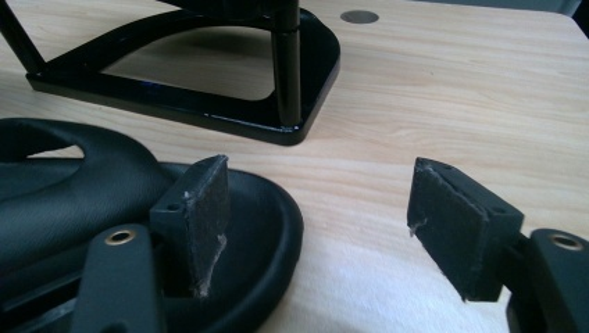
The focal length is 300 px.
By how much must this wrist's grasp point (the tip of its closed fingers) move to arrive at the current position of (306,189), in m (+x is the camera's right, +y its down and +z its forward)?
(-0.001, 0.008, 0.073)

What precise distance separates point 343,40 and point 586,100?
0.223 meters

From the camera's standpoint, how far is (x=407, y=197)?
0.179 meters

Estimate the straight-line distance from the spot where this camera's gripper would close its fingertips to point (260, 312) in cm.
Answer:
5.8

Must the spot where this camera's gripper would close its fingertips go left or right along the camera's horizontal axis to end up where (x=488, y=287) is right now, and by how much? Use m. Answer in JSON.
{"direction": "right", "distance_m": 0.038}

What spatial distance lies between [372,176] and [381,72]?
13.8cm

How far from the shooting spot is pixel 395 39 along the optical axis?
339 mm

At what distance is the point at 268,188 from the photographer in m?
0.158

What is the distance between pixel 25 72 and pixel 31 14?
20.2 centimetres

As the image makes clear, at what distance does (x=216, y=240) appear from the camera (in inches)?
3.41

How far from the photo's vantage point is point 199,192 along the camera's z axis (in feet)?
0.251

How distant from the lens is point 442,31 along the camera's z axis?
0.353 meters

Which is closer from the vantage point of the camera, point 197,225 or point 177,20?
point 197,225

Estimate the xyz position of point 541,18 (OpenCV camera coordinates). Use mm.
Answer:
(309, -185, 375)

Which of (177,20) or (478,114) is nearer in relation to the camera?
(478,114)

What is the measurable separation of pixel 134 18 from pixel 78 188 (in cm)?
38.2

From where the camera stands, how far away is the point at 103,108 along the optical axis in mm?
253

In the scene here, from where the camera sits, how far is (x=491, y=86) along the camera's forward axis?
26.4cm

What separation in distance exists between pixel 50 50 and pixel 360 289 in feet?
1.355

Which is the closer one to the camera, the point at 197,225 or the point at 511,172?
the point at 197,225

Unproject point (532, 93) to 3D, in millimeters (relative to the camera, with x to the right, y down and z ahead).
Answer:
(203, -62, 255)

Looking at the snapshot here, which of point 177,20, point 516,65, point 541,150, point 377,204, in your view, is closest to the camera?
point 377,204

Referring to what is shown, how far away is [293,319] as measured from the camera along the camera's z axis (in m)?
0.132

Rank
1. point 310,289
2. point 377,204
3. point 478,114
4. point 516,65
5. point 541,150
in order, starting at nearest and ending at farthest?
point 310,289, point 377,204, point 541,150, point 478,114, point 516,65

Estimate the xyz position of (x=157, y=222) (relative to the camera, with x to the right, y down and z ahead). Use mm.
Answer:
(-31, 13, 69)

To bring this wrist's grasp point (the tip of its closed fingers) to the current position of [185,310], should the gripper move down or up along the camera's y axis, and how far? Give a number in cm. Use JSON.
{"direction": "down", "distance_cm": 4.2}
